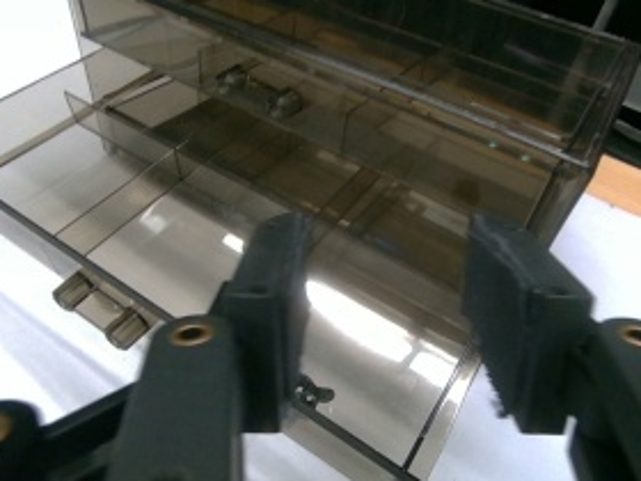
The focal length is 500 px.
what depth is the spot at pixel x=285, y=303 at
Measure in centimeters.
7.7
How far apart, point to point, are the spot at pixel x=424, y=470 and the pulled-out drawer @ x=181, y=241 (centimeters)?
16.6
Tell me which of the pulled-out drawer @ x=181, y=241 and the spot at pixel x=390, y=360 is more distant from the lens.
pulled-out drawer @ x=181, y=241
